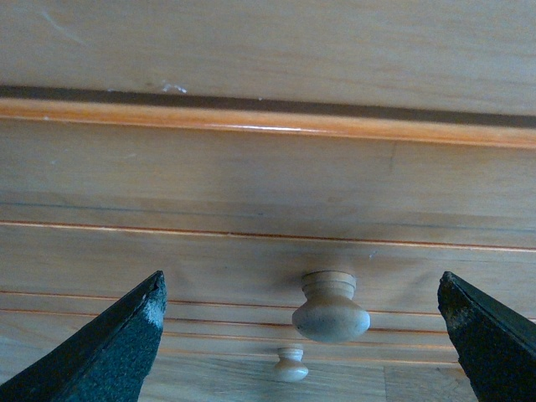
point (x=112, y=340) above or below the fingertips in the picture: below
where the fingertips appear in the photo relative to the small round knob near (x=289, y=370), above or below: above
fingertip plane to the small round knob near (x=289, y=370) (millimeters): 69
